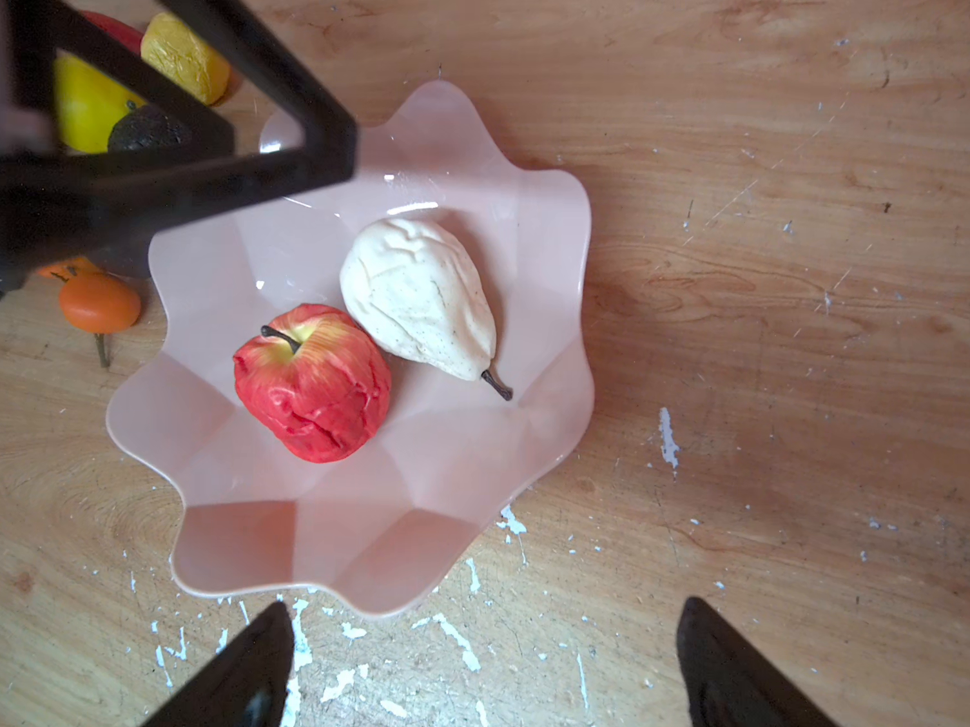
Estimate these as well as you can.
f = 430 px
<question>In the picture, does the red apple near (314, 379) sit to the left or to the right of the jaws of the gripper?
A: left B: right</question>
<answer>A</answer>
<question>When the red apple near (314, 379) is moved to the fruit bowl near (361, 527), is the motion up or down in the image?
A: up B: down</question>
<answer>B</answer>
<question>Which way along the left-right axis of the frame is the hand from the fruit bowl near (361, 527)?
A: left B: right</question>
<answer>B</answer>
